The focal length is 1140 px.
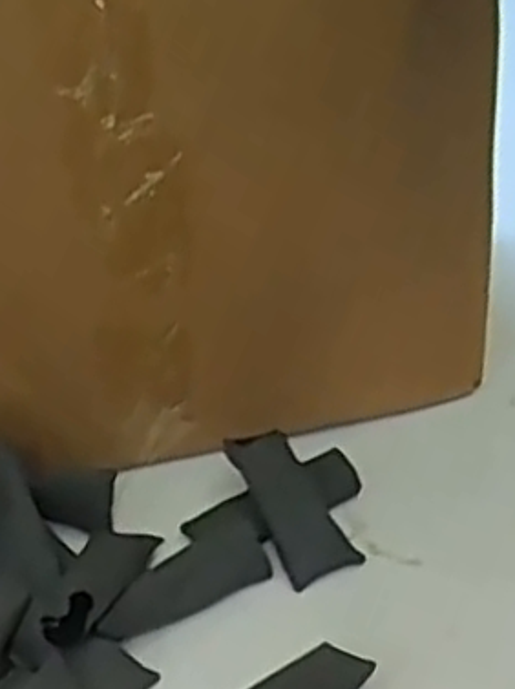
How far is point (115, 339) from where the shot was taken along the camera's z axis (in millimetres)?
681

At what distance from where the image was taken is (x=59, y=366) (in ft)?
2.25

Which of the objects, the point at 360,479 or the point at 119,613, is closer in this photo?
the point at 119,613

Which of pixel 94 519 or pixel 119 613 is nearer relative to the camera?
pixel 119 613

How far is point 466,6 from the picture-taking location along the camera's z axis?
0.62 metres

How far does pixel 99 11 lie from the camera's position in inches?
21.72

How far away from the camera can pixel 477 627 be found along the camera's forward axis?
0.59 metres

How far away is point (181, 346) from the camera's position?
2.281 feet

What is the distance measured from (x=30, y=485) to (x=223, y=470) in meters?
0.12

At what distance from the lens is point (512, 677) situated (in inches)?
22.25

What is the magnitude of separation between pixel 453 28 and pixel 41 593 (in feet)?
1.22

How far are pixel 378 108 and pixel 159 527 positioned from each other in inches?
10.62

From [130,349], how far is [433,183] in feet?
0.69

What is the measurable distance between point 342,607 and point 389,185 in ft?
0.88

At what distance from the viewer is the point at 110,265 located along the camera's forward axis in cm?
65.0

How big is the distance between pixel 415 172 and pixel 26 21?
0.26m

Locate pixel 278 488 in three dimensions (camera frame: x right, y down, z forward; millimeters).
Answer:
(12, 84, 656)

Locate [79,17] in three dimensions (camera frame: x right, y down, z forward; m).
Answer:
(-0.084, -0.153, 0.554)

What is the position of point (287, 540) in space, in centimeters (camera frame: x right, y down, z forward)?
(1.7, 11.1, 63.9)

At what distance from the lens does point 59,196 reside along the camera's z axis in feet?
2.05
